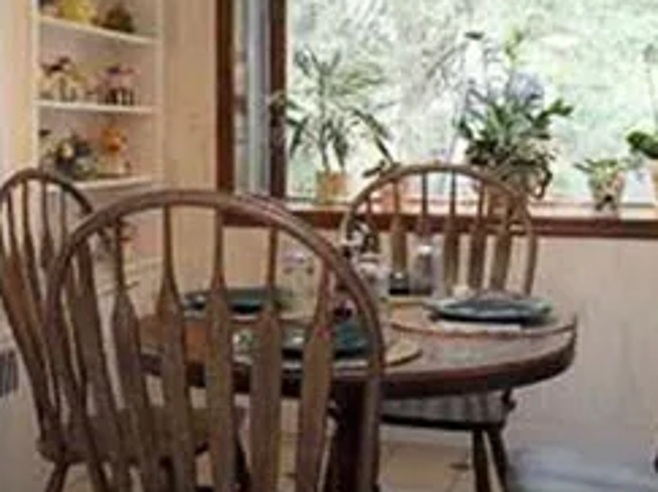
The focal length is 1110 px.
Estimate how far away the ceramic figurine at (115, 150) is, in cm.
414.8
